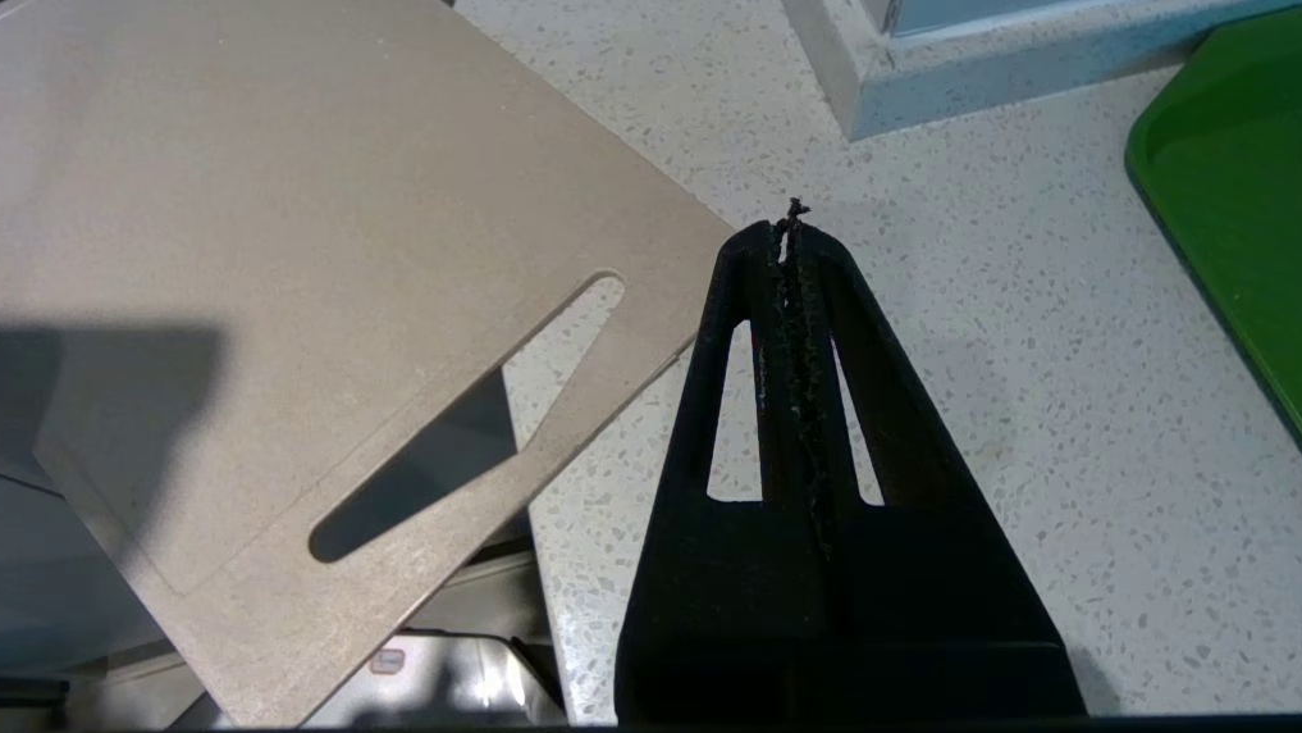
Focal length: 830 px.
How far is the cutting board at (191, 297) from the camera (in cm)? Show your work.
Physical span ≈ 24.8 cm
Edge pixels: (35, 449), (472, 26)
Span in pixels = √((472 − 35)² + (449 − 26)²) = 608 px
Depth = focal length × physical span ÷ span in pixels = 830 × 24.8 ÷ 608 = 33.9 cm
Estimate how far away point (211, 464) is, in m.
0.300
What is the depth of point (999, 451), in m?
0.305
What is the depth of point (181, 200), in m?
0.353
